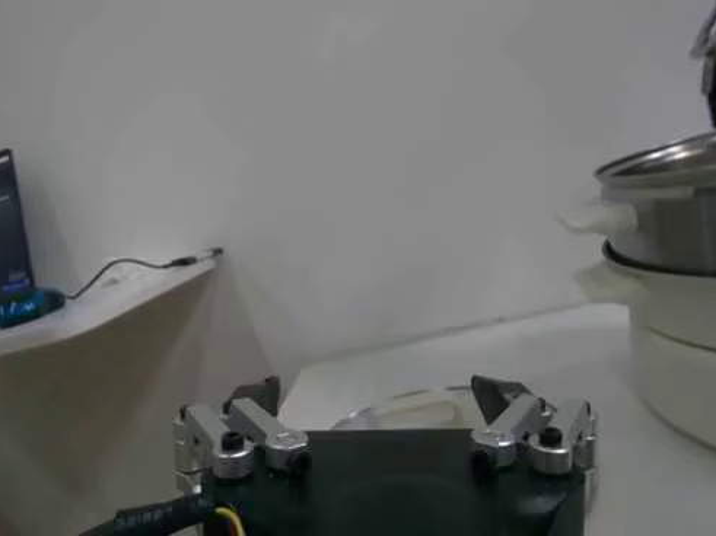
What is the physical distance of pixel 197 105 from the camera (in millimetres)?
734

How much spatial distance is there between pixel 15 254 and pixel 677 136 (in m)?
1.01

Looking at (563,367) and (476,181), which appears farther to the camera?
(476,181)

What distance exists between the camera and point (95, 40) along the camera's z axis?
733mm

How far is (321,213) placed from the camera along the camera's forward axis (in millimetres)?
743

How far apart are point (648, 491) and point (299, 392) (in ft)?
1.44

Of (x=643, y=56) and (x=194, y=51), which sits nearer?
(x=643, y=56)

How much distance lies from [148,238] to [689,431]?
75.4 cm

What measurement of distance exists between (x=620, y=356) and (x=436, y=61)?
45.1 cm

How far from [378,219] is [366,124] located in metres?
0.14

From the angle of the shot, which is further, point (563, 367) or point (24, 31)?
point (24, 31)

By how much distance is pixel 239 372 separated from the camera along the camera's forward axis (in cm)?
81.7

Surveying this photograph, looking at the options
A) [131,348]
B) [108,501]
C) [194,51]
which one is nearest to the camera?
[194,51]

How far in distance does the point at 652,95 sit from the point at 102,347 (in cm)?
94.6

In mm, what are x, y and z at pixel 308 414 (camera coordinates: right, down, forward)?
(-62, 183, 598)

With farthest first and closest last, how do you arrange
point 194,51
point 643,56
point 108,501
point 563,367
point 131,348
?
point 108,501
point 131,348
point 194,51
point 643,56
point 563,367

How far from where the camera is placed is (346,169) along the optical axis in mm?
725

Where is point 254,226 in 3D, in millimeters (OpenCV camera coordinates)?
(-165, -66, 761)

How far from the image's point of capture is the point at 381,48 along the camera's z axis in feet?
2.25

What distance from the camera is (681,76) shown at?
0.65 metres

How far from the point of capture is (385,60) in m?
0.69

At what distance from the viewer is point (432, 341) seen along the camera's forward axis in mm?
731

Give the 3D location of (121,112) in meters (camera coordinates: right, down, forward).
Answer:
(-0.373, -0.245, 0.751)
